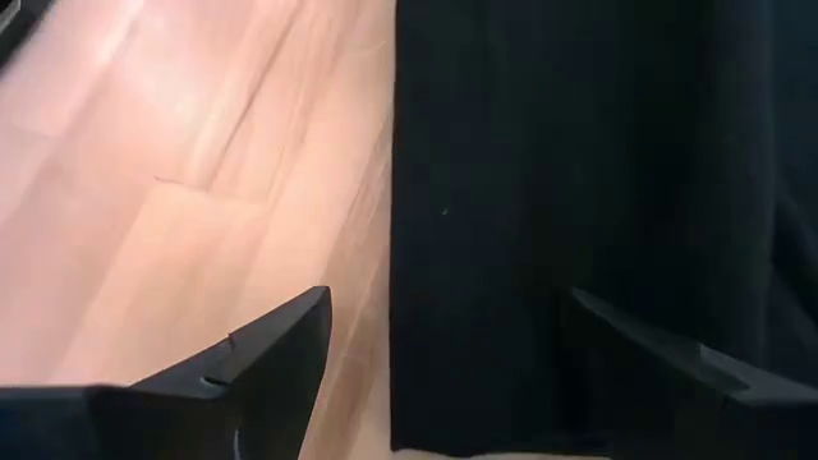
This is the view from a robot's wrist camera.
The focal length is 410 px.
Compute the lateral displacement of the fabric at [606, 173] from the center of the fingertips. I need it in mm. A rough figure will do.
46 millimetres right
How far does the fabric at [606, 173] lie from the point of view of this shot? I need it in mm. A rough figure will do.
119 millimetres
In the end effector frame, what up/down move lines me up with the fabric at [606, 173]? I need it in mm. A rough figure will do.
30 millimetres up
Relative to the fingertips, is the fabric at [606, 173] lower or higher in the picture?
higher
